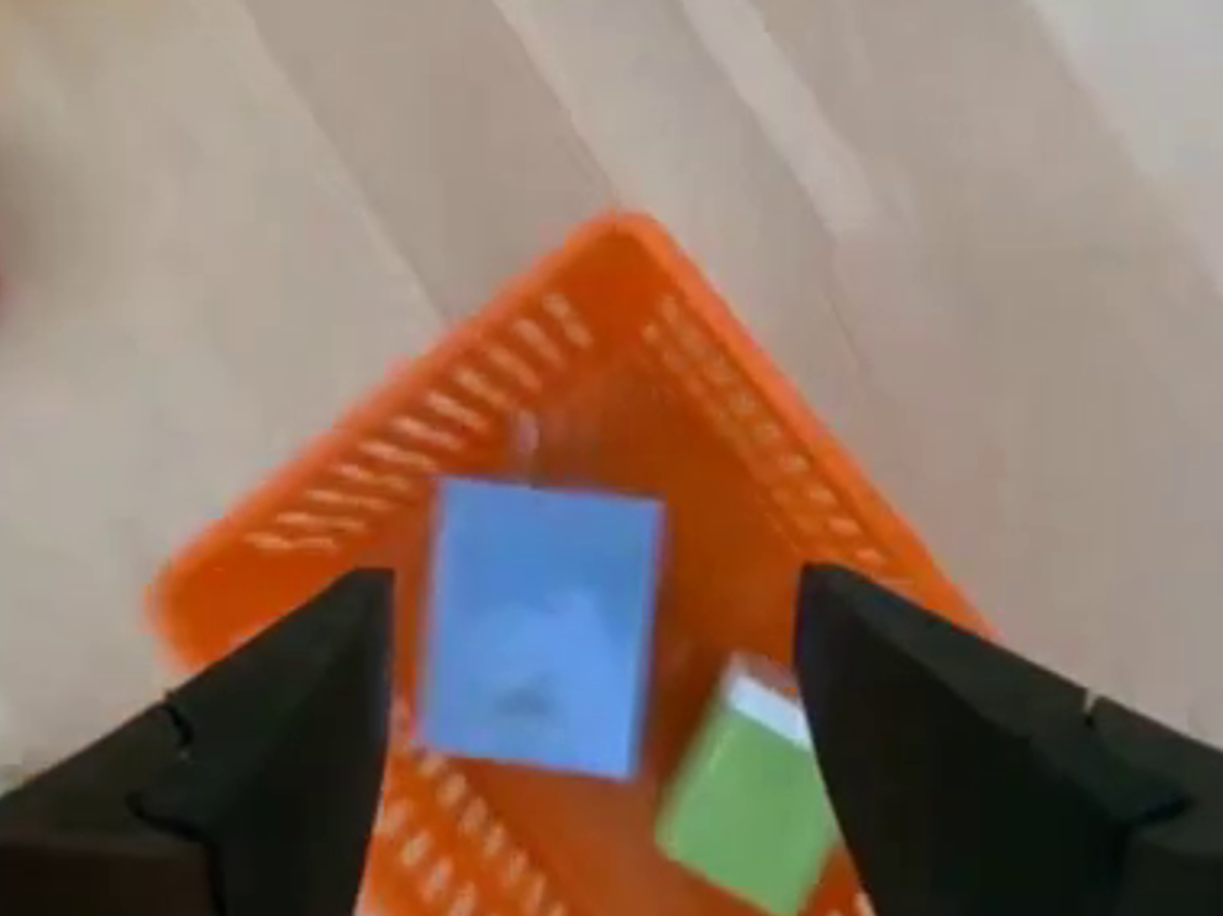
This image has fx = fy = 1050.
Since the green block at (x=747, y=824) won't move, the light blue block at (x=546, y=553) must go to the right in the image to meet it.
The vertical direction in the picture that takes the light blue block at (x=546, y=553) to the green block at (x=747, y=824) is down.
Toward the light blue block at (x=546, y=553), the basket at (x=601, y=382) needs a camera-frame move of 1.3 cm to the left, 3.4 cm down and 3.0 cm back.
